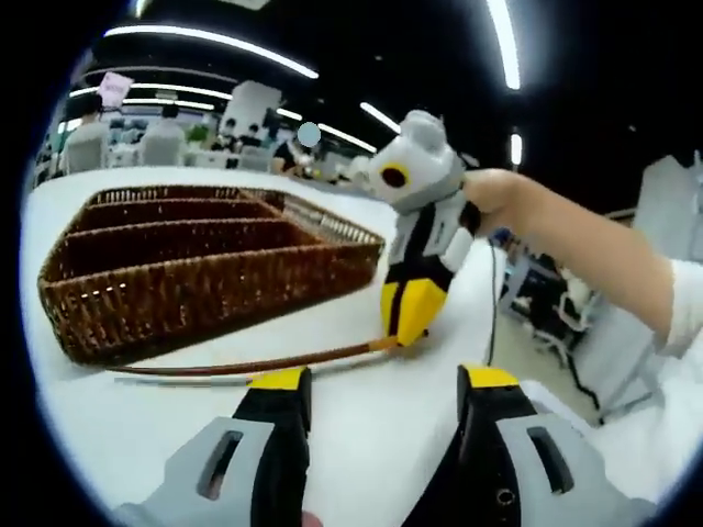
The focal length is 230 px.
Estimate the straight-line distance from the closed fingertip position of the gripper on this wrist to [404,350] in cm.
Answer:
6.8

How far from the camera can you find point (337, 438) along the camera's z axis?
0.310 feet

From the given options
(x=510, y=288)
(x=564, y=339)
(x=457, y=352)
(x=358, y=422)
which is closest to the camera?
(x=358, y=422)

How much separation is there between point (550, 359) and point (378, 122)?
14.084 ft

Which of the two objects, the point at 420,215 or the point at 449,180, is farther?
the point at 420,215

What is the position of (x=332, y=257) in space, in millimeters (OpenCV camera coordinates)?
(-38, -12, 204)

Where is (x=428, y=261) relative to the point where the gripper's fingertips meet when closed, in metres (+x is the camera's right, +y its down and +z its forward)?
(0.042, -0.057, 0.043)

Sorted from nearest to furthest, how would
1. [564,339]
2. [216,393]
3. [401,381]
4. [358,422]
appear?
[216,393]
[358,422]
[401,381]
[564,339]

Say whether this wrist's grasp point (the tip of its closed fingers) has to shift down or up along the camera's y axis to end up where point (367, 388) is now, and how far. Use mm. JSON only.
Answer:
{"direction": "down", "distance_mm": 24}

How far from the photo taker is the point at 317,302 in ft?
0.671

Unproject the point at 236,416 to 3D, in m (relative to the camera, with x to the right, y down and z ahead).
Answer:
(-0.051, 0.054, 0.062)

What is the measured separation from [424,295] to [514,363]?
1.796 metres

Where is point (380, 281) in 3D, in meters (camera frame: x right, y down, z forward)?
(0.007, 0.014, 0.295)

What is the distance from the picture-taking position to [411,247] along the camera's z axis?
200 mm

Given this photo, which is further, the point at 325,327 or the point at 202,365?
the point at 325,327

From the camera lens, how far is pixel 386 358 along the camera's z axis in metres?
0.167

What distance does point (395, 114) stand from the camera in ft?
11.134

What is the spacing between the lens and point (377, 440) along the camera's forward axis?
100mm

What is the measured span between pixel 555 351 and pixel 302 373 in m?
2.739

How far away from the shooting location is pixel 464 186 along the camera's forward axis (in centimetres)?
19.7

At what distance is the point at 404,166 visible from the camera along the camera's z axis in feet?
0.587

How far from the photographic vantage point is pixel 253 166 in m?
2.152

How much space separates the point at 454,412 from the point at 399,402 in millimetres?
42

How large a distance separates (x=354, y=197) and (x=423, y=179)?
0.993 m

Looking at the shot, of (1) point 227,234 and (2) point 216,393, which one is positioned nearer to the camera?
(2) point 216,393

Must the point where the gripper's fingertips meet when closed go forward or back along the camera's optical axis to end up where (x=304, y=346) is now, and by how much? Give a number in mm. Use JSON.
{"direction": "forward", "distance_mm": 25}

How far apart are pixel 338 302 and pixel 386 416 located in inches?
4.81
